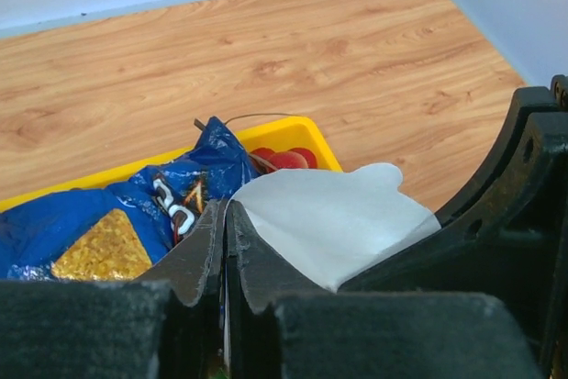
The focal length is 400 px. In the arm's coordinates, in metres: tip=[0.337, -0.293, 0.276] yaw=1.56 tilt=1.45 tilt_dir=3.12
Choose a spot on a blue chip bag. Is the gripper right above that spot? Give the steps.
Blue chip bag: at (8, 245)
Where the gripper would land: (201, 327)
Error right in the image ≈ -0.138 m
Error up in the image ≈ 0.031 m
Image right, in the arm's axes = (cos(yaw), sin(yaw)) = (cos(1.56), sin(1.56)) = (0.011, 1.000)
Image up, in the arm's axes = (-sin(yaw), cos(yaw)) = (-1.000, 0.011)
Move = error right * image right + error up * image up = -0.138 * (0.011, 1.000) + 0.031 * (-1.000, 0.011) = (-0.033, -0.138) m
Goal = tip + move = (0.337, -0.293) + (-0.033, -0.138) = (0.304, -0.431) m
Length of the move = sqrt((-0.033)^2 + (-0.138)^2) = 0.142 m
Lined up (within 0.02 m)? 0.142 >= 0.02, so no
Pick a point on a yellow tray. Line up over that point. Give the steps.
Yellow tray: at (293, 131)
Where the gripper would land: (201, 327)
Error right in the image ≈ 0.089 m
Error up in the image ≈ 0.187 m
Image right, in the arm's axes = (cos(yaw), sin(yaw)) = (cos(1.56), sin(1.56)) = (0.011, 1.000)
Image up, in the arm's axes = (-sin(yaw), cos(yaw)) = (-1.000, 0.011)
Move = error right * image right + error up * image up = 0.089 * (0.011, 1.000) + 0.187 * (-1.000, 0.011) = (-0.186, 0.091) m
Goal = tip + move = (0.337, -0.293) + (-0.186, 0.091) = (0.151, -0.202) m
Length of the move = sqrt((-0.186)^2 + 0.091^2) = 0.207 m
Lined up before the move (within 0.02 m)? 0.207 >= 0.02, so no
